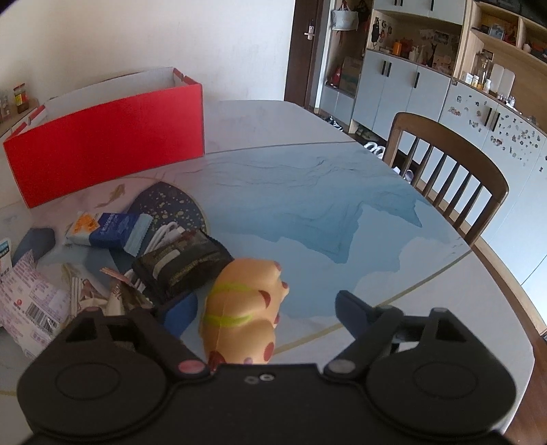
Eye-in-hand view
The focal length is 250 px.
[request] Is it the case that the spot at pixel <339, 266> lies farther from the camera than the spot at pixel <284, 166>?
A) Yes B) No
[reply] B)
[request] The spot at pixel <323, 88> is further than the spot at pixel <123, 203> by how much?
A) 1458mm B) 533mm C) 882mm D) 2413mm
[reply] D)
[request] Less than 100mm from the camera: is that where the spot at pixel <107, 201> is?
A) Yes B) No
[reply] B)
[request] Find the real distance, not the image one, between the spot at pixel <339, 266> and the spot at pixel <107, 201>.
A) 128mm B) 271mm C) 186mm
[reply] B)
